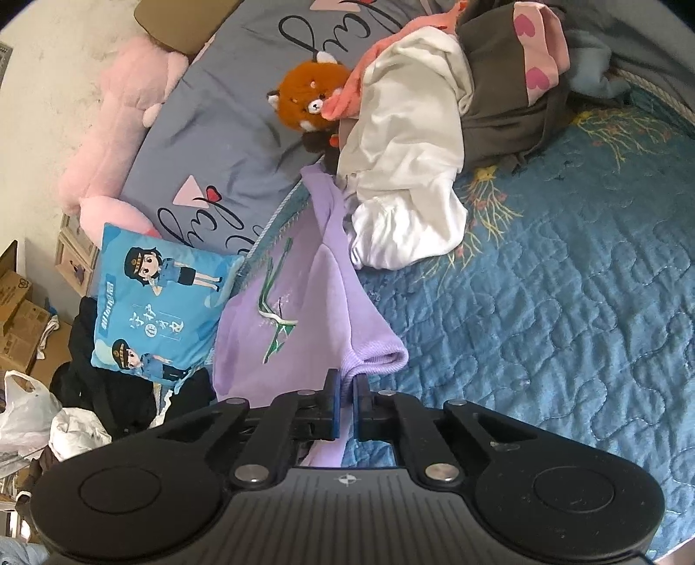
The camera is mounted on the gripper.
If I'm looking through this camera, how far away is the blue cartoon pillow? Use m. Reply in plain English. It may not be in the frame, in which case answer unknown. The distance from the camera to the blue cartoon pillow is 0.723 m.
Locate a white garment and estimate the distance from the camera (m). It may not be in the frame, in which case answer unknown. column 408, row 183, 0.317 m
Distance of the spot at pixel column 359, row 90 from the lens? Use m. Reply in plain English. The estimated depth of the spot at pixel column 359, row 90 from the camera is 0.435 m.
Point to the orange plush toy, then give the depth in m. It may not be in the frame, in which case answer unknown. column 309, row 94, 0.459 m
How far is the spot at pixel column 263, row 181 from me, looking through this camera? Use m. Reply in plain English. The picture puts the spot at pixel column 263, row 181 at a depth of 0.720 m.
